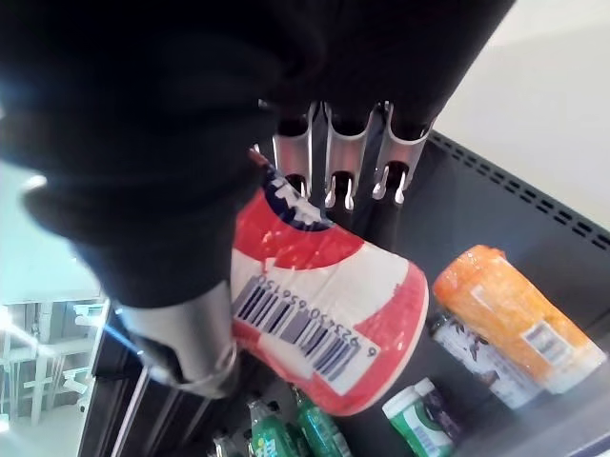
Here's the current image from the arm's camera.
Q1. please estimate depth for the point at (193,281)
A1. 6.8 cm.

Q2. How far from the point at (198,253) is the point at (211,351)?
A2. 3.2 cm.

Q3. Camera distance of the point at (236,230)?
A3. 9.4 cm.

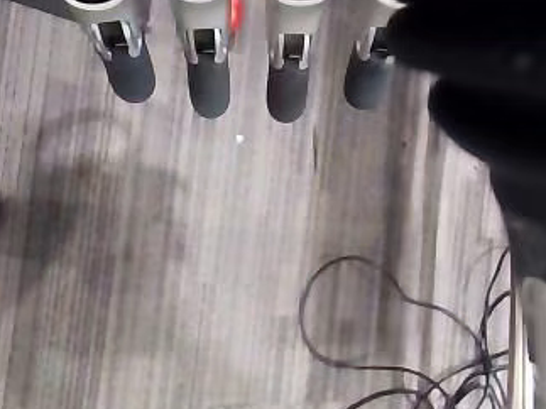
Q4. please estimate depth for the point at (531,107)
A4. 6.4 cm.

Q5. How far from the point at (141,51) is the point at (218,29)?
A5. 2.2 cm.

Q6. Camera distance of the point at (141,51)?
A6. 14.5 cm.

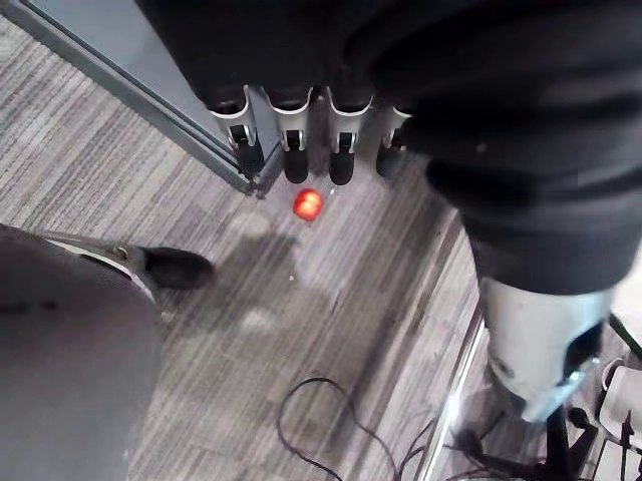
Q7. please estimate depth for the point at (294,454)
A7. 60.5 cm.

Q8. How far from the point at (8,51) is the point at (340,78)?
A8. 66.6 cm.

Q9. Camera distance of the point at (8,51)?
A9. 44.8 cm.

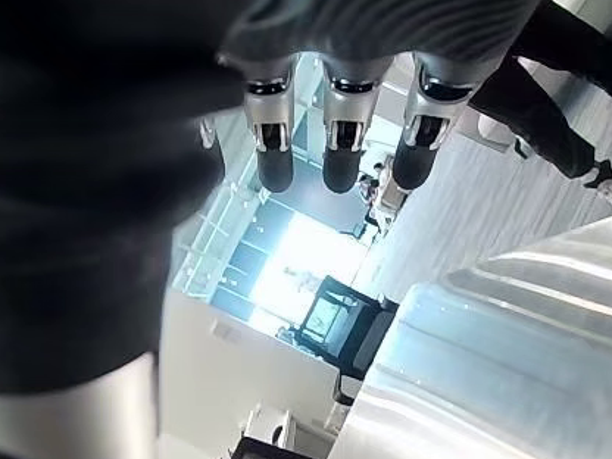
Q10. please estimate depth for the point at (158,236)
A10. 6.2 cm.

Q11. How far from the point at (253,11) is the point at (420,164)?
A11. 13.2 cm.

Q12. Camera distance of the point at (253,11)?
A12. 6.3 cm.

